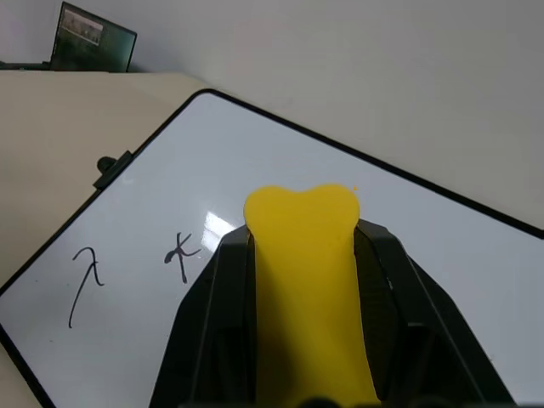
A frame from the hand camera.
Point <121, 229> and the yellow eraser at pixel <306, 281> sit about 15 cm from each other.
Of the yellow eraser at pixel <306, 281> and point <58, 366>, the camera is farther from point <58, 366>.
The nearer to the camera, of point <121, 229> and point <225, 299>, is point <225, 299>.
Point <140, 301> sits 18 cm from the camera.
